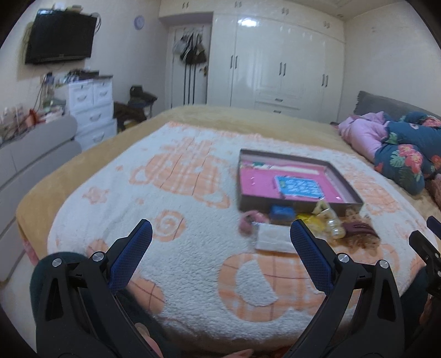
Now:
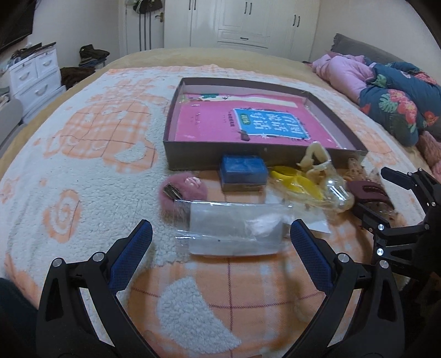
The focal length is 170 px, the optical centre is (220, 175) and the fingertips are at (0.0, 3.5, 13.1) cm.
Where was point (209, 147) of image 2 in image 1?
[265, 200]
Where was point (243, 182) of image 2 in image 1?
[282, 219]
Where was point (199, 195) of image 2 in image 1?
[262, 221]
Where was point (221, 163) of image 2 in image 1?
[270, 209]
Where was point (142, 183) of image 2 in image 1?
[225, 214]
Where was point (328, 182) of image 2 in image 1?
[329, 222]
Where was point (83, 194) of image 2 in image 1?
[185, 215]
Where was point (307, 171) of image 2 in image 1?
[316, 215]
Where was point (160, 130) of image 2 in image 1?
[229, 186]
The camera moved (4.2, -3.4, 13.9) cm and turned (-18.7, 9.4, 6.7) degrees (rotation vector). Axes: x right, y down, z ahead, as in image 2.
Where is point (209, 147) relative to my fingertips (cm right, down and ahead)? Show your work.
Same point in image 1: (265, 200)
Lens distortion: too large to triangulate
Estimated depth ≈ 16.2 cm
Right of the camera = (x - centre x) × depth / focal length = (209 - 220) × 16.2 / 170 = -1.0 cm
Down from the camera = (y - centre y) × depth / focal length = (147 - 175) × 16.2 / 170 = -2.7 cm
From the fingertips = (right, down, depth) - fingertips = (-1.0, -2.7, 16.2) - (0.0, 3.5, 13.1) = (-1.0, -6.2, 3.1) cm
Would the fingertips close on that exact spot? no
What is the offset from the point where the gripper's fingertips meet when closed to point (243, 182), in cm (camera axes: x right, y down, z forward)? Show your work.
Same point in image 1: (282, 219)
Lens distortion: too large to triangulate
Estimated depth ≈ 15.8 cm
Right of the camera = (x - centre x) × depth / focal length = (243 - 220) × 15.8 / 170 = 2.1 cm
Down from the camera = (y - centre y) × depth / focal length = (182 - 175) × 15.8 / 170 = 0.7 cm
From the fingertips = (right, down, depth) - fingertips = (2.1, 0.7, 15.8) - (0.0, 3.5, 13.1) = (2.1, -2.8, 2.7) cm
Would the fingertips close on that exact spot? no
